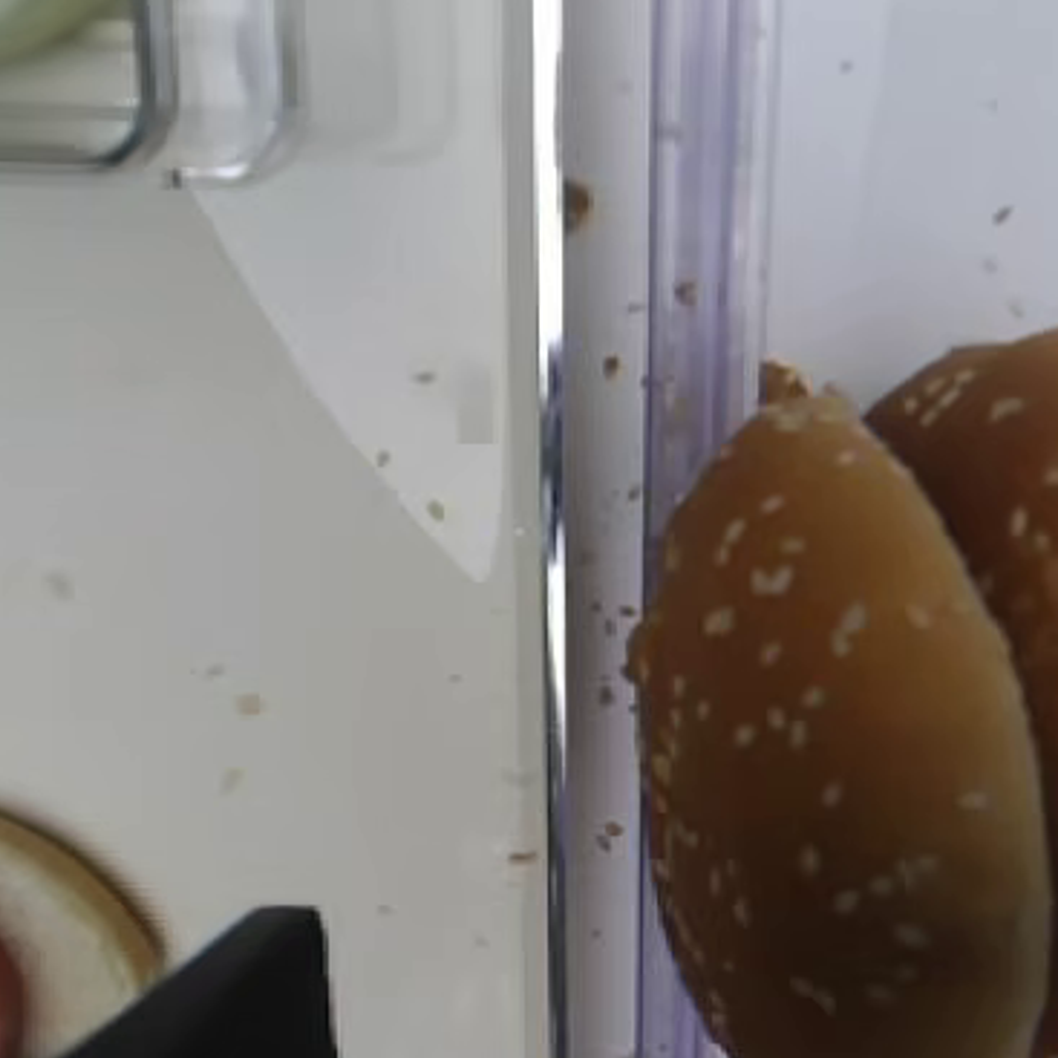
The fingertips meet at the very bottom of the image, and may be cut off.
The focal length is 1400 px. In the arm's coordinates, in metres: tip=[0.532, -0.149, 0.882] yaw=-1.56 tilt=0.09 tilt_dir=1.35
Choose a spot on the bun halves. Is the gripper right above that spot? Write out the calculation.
Bun halves: at (978, 733)
Going straight down, the gripper lands at: (744, 883)
Error right in the picture ≈ 0.021 m
Error up in the picture ≈ 0.019 m
Picture right, in the arm's axes = (cos(yaw), sin(yaw)) = (cos(-1.56), sin(-1.56)) = (0.011, -1.000)
Picture up, in the arm's axes = (-sin(yaw), cos(yaw)) = (1.000, 0.011)
Move = error right × picture right + error up × picture up = 0.021 × (0.011, -1.000) + 0.019 × (1.000, 0.011) = (0.019, -0.021) m
Target = tip + move = (0.532, -0.149) + (0.019, -0.021) = (0.551, -0.170) m
Length of the move = √(0.019² + (-0.021)²) = 0.028 m
Lined up (within 0.02 m)? 0.028 ≥ 0.02, so no
